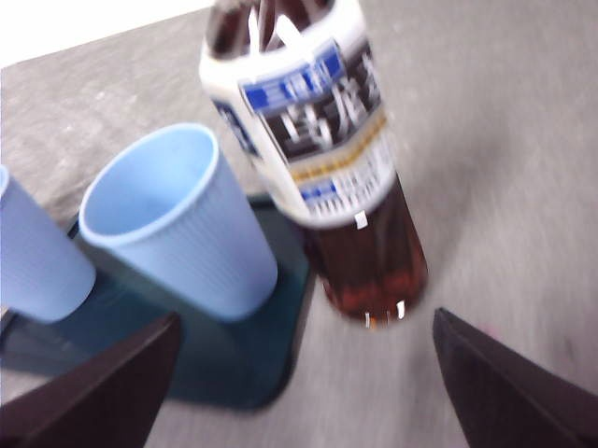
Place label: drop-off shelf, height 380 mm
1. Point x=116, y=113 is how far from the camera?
54.9cm
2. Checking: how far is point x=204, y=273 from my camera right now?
23.5cm
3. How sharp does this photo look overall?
The photo looks soft and somewhat blurry.
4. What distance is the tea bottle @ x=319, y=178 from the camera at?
14.9cm
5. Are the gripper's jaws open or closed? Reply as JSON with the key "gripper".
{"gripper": "open"}
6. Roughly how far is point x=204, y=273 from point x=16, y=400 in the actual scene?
15.9cm
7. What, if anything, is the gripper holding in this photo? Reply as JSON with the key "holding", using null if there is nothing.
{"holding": null}
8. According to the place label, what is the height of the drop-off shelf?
The drop-off shelf height is 380 mm.
